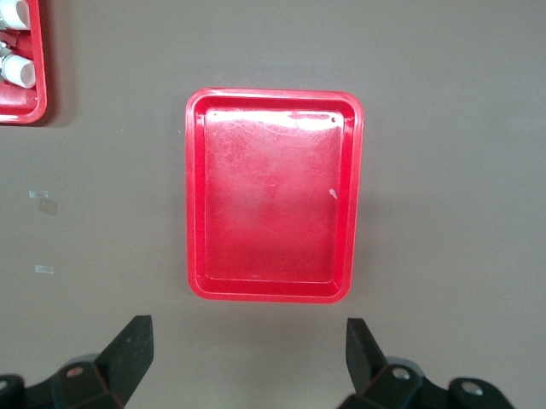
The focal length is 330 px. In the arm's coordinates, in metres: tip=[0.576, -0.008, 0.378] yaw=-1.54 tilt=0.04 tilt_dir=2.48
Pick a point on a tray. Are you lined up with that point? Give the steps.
Tray: pixel (274, 153)
Where the gripper would land: (271, 209)
Offset right in the image ≈ 0.005 m
Offset up in the image ≈ 0.089 m
Image right, in the arm's axes = (cos(yaw), sin(yaw)) = (cos(-1.54), sin(-1.54)) = (0.031, -1.000)
Image up, in the arm's axes = (-sin(yaw), cos(yaw)) = (1.000, 0.031)
Move = offset right · image right + offset up · image up = 0.005 · (0.031, -1.000) + 0.089 · (1.000, 0.031) = (0.089, -0.002) m
Target = tip + move = (0.576, -0.008) + (0.089, -0.002) = (0.665, -0.010) m
Length of the move = √(0.089² + (-0.002)²) = 0.089 m
Lined up (within 0.02 m)? 0.089 ≥ 0.02, so no
